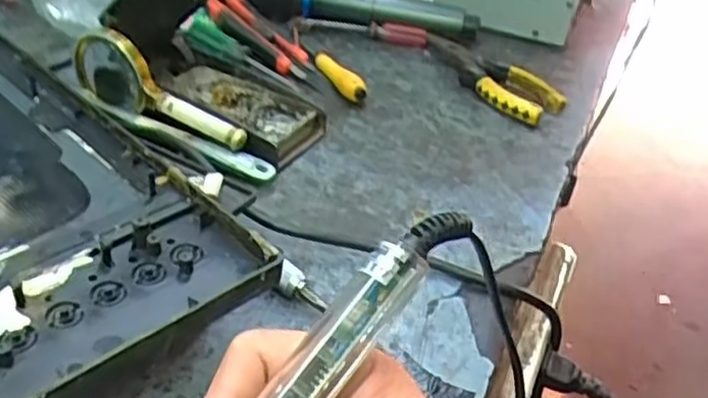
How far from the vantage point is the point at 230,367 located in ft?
0.845

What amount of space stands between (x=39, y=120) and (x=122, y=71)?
0.104 m

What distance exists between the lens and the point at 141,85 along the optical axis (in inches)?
20.45

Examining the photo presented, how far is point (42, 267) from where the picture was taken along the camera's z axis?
0.334 metres

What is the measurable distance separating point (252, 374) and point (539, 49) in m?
0.630

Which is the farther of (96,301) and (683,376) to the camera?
(683,376)

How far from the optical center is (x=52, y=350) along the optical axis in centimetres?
30.1

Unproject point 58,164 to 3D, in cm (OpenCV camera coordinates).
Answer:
(-16.2, -1.9, 40.3)

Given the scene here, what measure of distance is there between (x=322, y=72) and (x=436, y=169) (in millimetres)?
168

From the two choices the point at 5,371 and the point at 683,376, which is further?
the point at 683,376

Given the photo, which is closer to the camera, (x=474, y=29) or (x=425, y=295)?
(x=425, y=295)

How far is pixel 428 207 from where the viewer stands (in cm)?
49.7

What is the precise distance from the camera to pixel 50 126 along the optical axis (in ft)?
1.398

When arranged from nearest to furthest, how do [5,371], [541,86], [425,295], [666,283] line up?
1. [5,371]
2. [425,295]
3. [541,86]
4. [666,283]

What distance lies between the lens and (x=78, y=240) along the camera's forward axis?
35.0cm

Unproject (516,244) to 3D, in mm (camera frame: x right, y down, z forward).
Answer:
(105, 29, 472)

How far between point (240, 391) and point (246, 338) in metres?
0.021

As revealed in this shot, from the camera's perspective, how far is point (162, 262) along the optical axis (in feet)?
1.152

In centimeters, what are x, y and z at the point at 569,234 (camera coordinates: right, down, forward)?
(51.5, 8.4, 175.4)

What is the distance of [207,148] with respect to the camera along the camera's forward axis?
0.505 meters

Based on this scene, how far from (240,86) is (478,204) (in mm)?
214

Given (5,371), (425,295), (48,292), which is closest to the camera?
(5,371)

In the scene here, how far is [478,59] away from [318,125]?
22.5 centimetres
